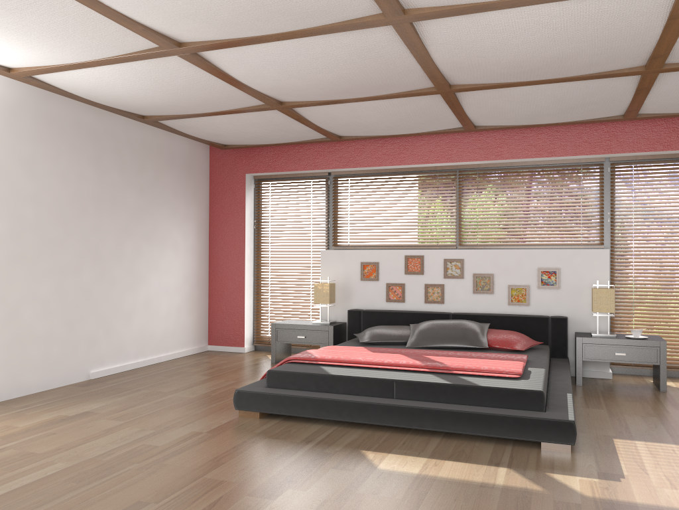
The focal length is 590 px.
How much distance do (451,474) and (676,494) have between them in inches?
40.3

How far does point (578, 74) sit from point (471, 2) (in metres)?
1.49

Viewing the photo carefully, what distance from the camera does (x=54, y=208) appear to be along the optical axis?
4.93 m

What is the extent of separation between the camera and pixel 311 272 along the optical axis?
22.6ft

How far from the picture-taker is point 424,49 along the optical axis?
358 centimetres

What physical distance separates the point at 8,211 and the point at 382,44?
3.11 metres

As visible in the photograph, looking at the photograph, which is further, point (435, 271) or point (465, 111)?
point (435, 271)

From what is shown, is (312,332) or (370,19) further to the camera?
(312,332)

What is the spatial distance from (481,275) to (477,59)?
8.74 feet

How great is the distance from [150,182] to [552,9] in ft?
14.3

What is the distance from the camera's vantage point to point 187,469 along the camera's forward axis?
3.01 metres

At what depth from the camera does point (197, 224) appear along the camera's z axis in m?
6.88

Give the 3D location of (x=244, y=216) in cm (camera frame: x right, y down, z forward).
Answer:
(-112, -45, 693)

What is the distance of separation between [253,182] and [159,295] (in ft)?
5.88

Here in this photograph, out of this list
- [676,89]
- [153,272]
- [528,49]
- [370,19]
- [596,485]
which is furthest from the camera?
[153,272]

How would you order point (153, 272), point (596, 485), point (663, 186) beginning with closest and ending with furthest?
1. point (596, 485)
2. point (663, 186)
3. point (153, 272)

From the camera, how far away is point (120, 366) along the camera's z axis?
18.5 feet

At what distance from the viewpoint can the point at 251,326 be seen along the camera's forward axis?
23.2 ft

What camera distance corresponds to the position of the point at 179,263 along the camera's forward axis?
6.55 meters

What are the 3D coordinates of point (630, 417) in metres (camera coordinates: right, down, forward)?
(2.02, 1.13, 4.08)

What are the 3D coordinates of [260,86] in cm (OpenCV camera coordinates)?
(-58, -124, 434)

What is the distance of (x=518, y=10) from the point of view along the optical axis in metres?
3.03

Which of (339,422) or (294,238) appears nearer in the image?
(339,422)
